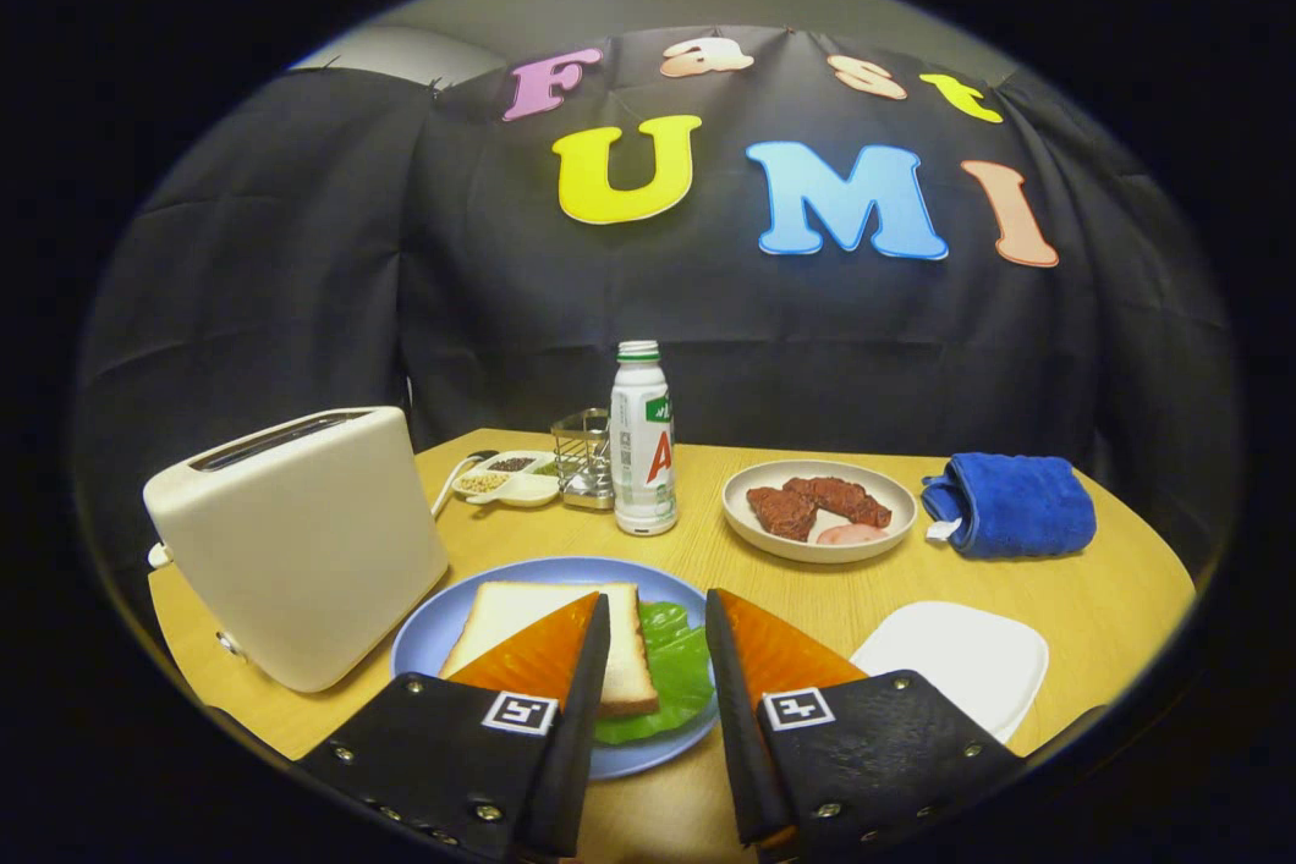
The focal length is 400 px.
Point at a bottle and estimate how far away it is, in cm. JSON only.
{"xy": [643, 441], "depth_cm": 36.6}
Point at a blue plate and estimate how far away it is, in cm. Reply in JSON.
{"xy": [434, 618], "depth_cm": 22.2}
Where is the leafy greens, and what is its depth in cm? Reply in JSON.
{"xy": [674, 669], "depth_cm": 18.5}
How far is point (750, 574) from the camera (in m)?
0.322
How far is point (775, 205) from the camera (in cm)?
59.1
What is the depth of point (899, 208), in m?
0.510
